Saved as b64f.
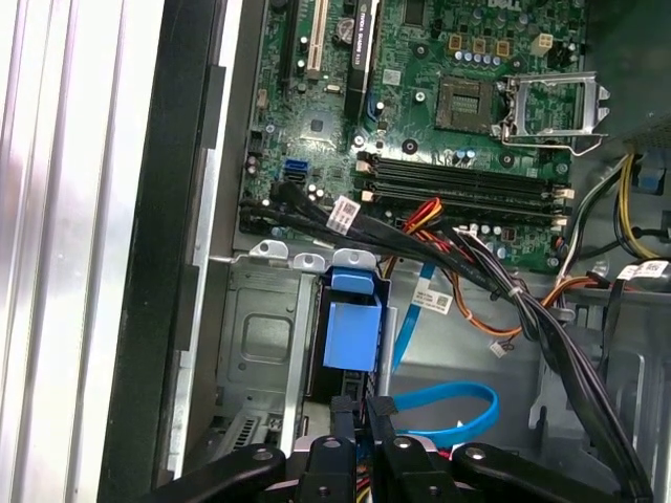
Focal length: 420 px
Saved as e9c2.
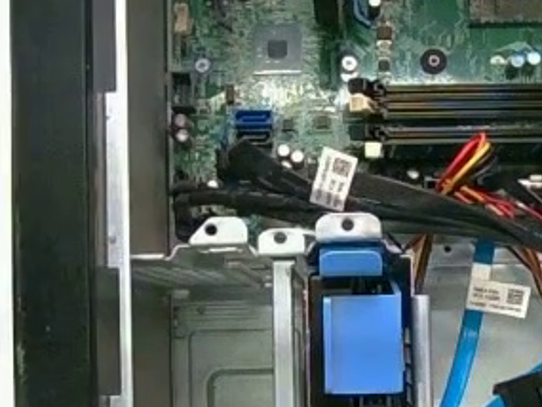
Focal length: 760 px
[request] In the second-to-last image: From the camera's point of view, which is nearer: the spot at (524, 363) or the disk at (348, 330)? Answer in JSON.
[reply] {"answer": "disk at (348, 330)"}
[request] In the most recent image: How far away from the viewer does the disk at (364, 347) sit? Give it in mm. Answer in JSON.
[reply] {"answer_mm": 197}
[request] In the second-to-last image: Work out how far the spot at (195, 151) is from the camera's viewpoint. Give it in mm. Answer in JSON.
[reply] {"answer_mm": 152}
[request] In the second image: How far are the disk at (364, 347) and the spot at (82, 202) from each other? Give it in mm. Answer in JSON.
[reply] {"answer_mm": 80}
